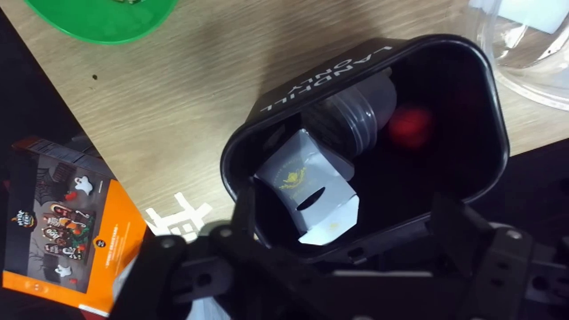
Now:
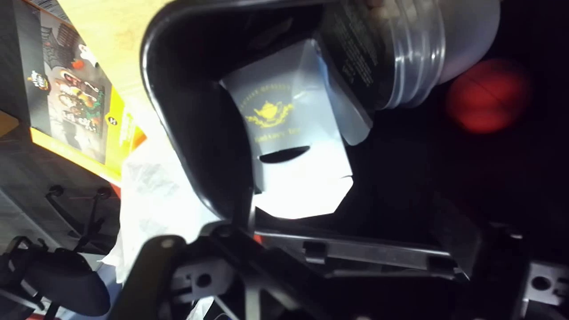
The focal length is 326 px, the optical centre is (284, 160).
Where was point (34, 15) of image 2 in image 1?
[33, 159]
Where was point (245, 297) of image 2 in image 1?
on the gripper
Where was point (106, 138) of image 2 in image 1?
[91, 263]
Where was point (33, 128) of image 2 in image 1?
[6, 271]
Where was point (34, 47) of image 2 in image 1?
[26, 188]
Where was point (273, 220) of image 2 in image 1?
[322, 248]
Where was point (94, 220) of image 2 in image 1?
out of view
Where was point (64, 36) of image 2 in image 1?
[60, 173]
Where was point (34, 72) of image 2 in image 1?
[20, 211]
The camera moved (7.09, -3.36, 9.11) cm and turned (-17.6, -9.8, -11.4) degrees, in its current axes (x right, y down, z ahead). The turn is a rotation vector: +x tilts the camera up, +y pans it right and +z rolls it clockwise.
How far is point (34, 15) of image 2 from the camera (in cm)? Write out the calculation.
In image 1: (33, 159)
Lens distortion: small
With the camera's turn undone = (33, 159) rotated by (17.6, 9.8, 11.4) degrees = (113, 18)
Shift in x = 113 - 34 = 79 px
Pixels from centre = 113 - 284 = -171 px
Depth = (focal length * move right - pixels from centre * move ahead) / shift = (326 * 7.09 - (-171) * 9.11) / 79 = (2311.34 - (-1557.81)) / 79 = 3869.15 / 79 = 49.0 cm
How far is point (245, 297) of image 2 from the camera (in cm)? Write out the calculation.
In image 1: it moves with the camera, so can't triangulate
Estimated depth ~ 9.9 cm
